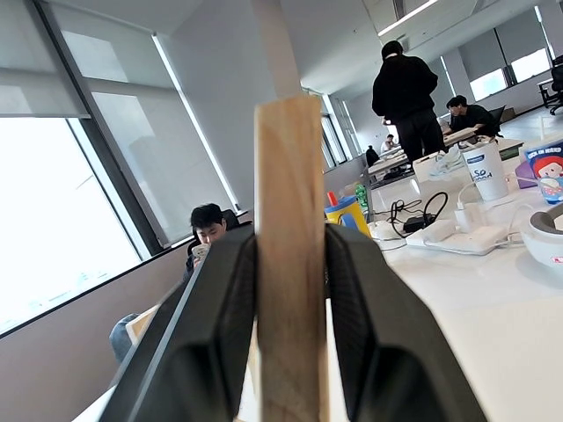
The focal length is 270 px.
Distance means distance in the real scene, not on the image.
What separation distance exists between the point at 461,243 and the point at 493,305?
0.215 metres

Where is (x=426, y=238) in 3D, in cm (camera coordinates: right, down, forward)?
(34.0, 3.9, 65.4)

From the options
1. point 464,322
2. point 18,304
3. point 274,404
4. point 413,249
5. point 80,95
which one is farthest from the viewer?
point 80,95

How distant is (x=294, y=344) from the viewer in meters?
0.083

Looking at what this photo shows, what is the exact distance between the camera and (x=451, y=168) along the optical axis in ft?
4.824

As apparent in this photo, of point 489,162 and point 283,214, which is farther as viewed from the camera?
point 489,162

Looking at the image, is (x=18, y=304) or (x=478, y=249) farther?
(x=18, y=304)

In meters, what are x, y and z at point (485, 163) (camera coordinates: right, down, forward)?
(0.582, -0.173, 0.787)

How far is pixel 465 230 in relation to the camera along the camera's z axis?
0.619 m

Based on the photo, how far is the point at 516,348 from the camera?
0.321 m

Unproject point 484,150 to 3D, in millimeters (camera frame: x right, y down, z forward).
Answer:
(574, -210, 779)

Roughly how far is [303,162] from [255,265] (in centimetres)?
3.7

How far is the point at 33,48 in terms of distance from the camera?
1.786m

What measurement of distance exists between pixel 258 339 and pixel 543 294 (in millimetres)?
488

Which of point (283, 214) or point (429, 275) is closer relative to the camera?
point (283, 214)

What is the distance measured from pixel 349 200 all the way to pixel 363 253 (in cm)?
58.8

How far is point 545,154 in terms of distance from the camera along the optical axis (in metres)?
0.585

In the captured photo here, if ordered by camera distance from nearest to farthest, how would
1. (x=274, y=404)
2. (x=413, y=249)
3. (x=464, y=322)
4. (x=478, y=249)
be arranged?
(x=274, y=404) < (x=464, y=322) < (x=478, y=249) < (x=413, y=249)

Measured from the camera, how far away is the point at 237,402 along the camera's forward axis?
2.75 inches

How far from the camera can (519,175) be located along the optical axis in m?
0.784

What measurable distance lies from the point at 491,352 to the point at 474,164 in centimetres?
66.2

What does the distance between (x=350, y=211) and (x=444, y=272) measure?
0.232 meters

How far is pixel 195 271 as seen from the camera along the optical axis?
6.9cm
